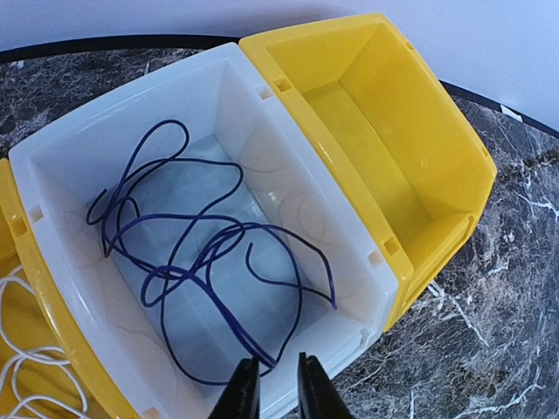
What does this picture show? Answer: A row of plastic bins sits on a dark marbled surface, with dark blue cable in the white bin, white cable in the yellow bin on the left, and nothing in the yellow bin on the right.
Of the two, the point at (496,123) and the point at (27,160), which one is farther back? Answer: The more distant is the point at (496,123).
In this picture, how far from the camera is the white bin at (52,157)? Answer: Maybe 0.106 m.
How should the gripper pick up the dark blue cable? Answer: Pinch one strand and lift slowly.
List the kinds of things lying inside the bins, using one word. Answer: Cables
